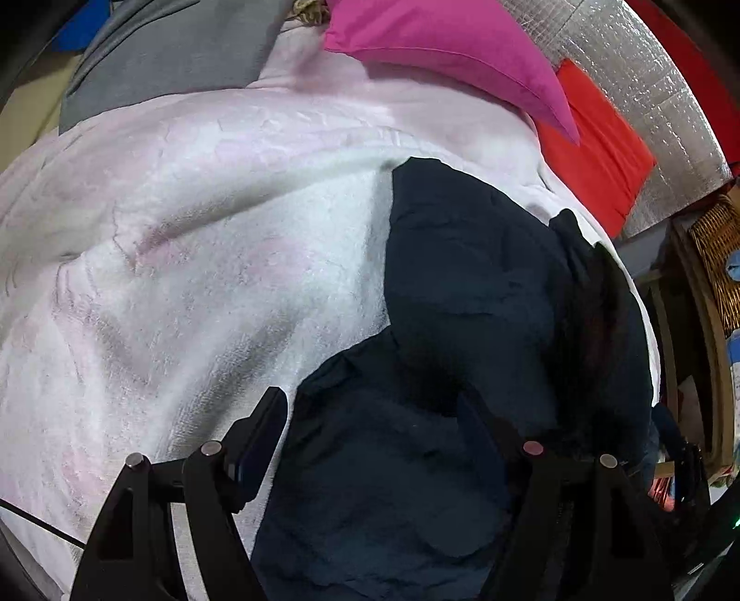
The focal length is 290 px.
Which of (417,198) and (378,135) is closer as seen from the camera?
(417,198)

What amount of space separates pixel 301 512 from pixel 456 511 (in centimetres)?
8.7

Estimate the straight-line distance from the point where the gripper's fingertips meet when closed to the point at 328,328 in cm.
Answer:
4.2

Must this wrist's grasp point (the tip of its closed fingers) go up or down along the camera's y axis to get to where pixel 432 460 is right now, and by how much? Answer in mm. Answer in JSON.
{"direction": "down", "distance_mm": 41}

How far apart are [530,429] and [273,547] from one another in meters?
0.147

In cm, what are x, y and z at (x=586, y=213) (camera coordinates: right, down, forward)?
(44.0, -21.1, 42.4)

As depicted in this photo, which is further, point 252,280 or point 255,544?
point 252,280

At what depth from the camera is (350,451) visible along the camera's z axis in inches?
4.77

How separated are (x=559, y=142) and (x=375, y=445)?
692 millimetres

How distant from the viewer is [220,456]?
0.224 feet

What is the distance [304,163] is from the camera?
183 millimetres

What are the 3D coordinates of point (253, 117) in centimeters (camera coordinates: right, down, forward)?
(-10.6, -18.1, 19.3)

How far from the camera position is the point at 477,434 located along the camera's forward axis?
0.089m

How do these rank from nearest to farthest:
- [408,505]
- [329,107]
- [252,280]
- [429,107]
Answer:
[408,505] → [252,280] → [329,107] → [429,107]

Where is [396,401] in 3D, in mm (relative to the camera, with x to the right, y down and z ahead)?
(13, 41, 133)

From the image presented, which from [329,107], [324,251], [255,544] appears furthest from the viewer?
[329,107]

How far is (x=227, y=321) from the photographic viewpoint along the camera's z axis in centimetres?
12.9

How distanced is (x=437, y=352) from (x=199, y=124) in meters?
0.261

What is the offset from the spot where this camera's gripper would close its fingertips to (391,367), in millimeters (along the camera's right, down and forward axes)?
(10, -11, 2)

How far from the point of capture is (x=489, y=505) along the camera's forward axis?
0.138 m

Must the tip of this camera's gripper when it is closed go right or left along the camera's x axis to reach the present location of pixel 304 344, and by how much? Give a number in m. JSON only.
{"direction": "left", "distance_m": 0.034}

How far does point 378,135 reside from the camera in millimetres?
234

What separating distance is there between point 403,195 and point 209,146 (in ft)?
0.510

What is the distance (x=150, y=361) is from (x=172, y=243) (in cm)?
6.8

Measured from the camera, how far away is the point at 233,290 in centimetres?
13.7

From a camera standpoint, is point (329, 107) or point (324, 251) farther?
point (329, 107)

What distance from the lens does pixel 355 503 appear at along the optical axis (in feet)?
0.372
